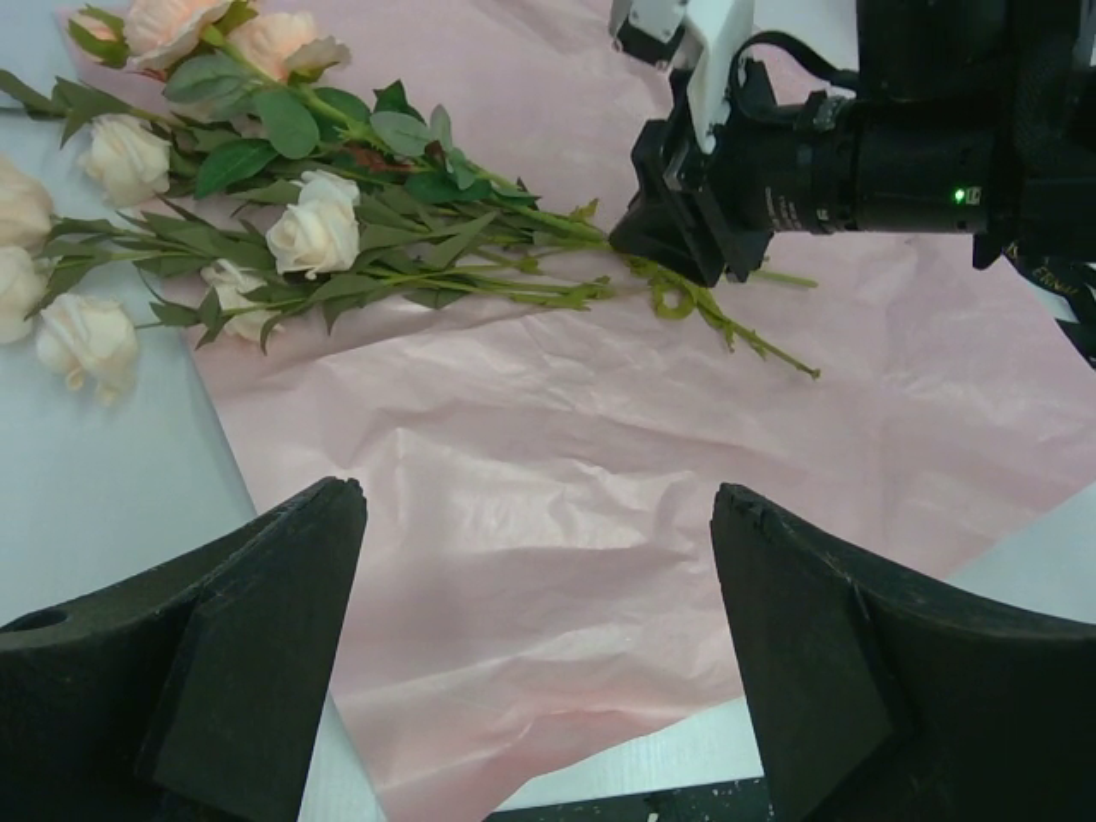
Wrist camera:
**Which horizontal direction in the frame leads the pink paper located at (542, 454) to the small cream rose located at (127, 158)?**
Left

**The small cream rose stays where it is. Does the pink paper located at (542, 454) need to move up or down in the image to get there?**
Up

**Is the small cream rose too wide for a 30 millimetres grip?**
Yep

